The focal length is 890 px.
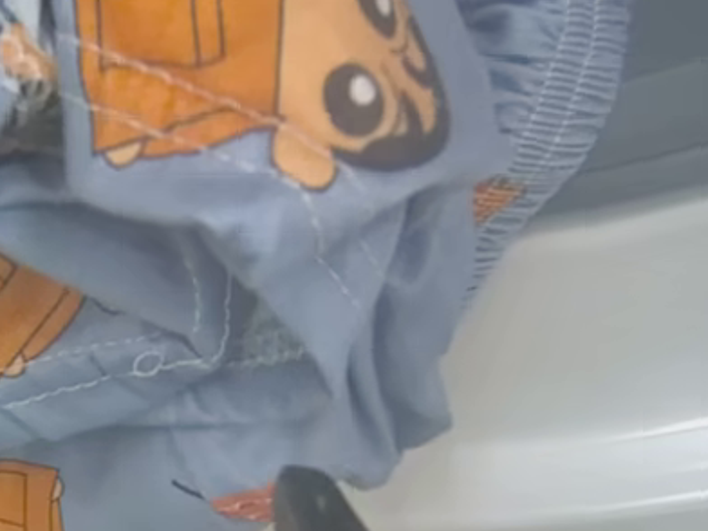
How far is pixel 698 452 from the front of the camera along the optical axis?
0.225 m

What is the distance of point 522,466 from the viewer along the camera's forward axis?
0.223m

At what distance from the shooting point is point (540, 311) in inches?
7.95

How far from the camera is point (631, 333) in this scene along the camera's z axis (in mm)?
204
